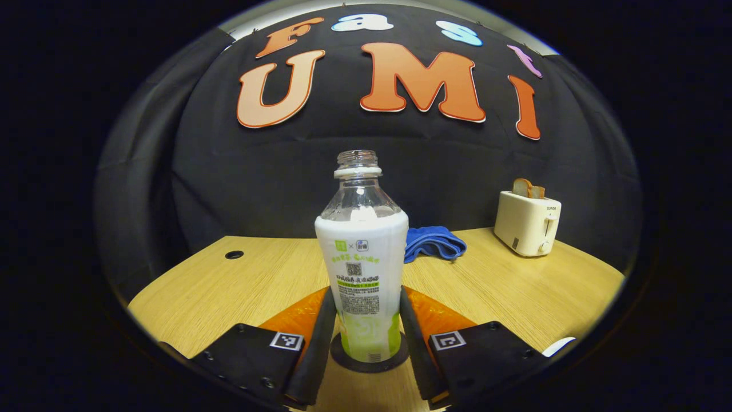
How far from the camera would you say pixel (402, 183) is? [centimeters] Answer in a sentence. The z-distance from the camera to pixel (402, 183) is 46.1 centimeters.
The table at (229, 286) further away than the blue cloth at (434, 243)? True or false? false
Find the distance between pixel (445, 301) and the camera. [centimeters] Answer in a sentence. In this image, the depth of pixel (445, 301) is roughly 23.1 centimeters.
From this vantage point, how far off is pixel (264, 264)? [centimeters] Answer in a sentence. The camera is separated from pixel (264, 264) by 36.7 centimeters.
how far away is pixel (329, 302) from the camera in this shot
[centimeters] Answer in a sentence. Seen from the camera, pixel (329, 302) lies at a depth of 11.0 centimeters.
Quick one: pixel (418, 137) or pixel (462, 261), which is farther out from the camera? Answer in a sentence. Measured from the camera, the farther of pixel (462, 261) and pixel (418, 137) is pixel (418, 137).
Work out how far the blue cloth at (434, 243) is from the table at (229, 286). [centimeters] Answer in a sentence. The Euclidean distance from the blue cloth at (434, 243) to the table at (229, 286) measures 45.1 centimeters.
